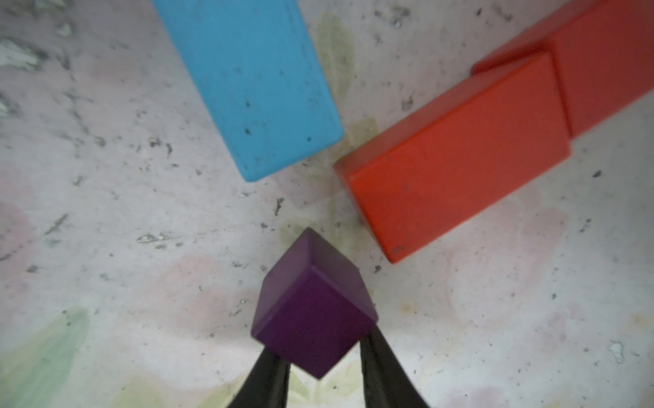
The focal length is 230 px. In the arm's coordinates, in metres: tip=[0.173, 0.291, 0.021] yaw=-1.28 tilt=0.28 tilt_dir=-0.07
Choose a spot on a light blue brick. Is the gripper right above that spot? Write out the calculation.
Light blue brick: pixel (254, 89)
Where the gripper would land: (325, 331)
Gap right in the picture ~ -0.020 m
Gap up in the picture ~ 0.081 m
Picture right, in the arm's axes = (cos(yaw), sin(yaw)) = (cos(-1.28), sin(-1.28)) = (0.287, -0.958)
Picture up, in the arm's axes = (-sin(yaw), cos(yaw)) = (0.958, 0.287)
Move = gap right * picture right + gap up * picture up = -0.020 * (0.287, -0.958) + 0.081 * (0.958, 0.287) = (0.072, 0.042) m
Goal = tip + move = (0.173, 0.291) + (0.072, 0.042) = (0.245, 0.333) m
Length of the move = sqrt(0.072**2 + 0.042**2) = 0.083 m
Lined up (within 0.02 m)? 0.083 >= 0.02, so no
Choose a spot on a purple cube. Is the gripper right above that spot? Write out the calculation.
Purple cube: pixel (310, 303)
Where the gripper would land: (325, 331)
Gap right in the picture ~ -0.007 m
Gap up in the picture ~ 0.027 m
Picture right, in the arm's axes = (cos(yaw), sin(yaw)) = (cos(-1.28), sin(-1.28)) = (0.287, -0.958)
Picture up, in the arm's axes = (-sin(yaw), cos(yaw)) = (0.958, 0.287)
Move = gap right * picture right + gap up * picture up = -0.007 * (0.287, -0.958) + 0.027 * (0.958, 0.287) = (0.024, 0.014) m
Goal = tip + move = (0.173, 0.291) + (0.024, 0.014) = (0.197, 0.305) m
Length of the move = sqrt(0.024**2 + 0.014**2) = 0.028 m
Lined up (within 0.02 m)? 0.028 >= 0.02, so no
